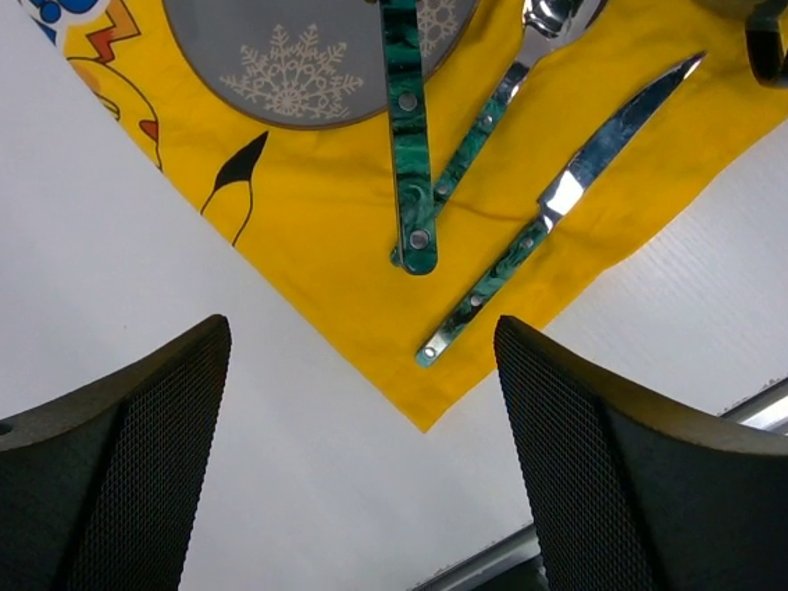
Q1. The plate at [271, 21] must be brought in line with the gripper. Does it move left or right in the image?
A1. Right

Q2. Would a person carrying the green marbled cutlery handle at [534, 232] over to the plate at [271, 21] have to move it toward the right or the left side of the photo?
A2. Left

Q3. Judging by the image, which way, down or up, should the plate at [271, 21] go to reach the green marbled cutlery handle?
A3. Down

